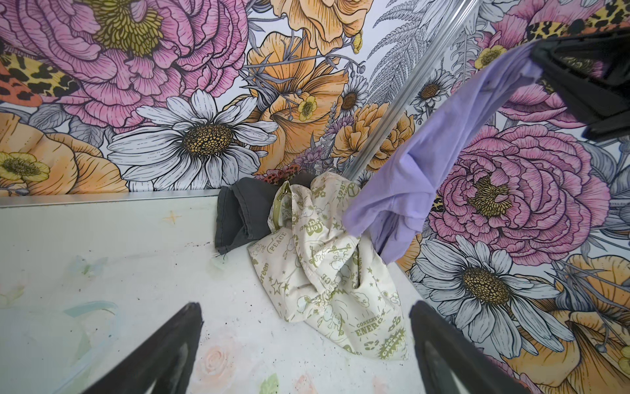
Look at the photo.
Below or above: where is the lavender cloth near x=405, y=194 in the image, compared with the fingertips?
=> above
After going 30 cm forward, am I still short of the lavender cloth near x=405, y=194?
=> no
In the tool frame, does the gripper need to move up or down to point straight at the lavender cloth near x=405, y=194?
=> down
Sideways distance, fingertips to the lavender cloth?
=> 12.2 cm right
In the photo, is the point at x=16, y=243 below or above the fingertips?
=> above
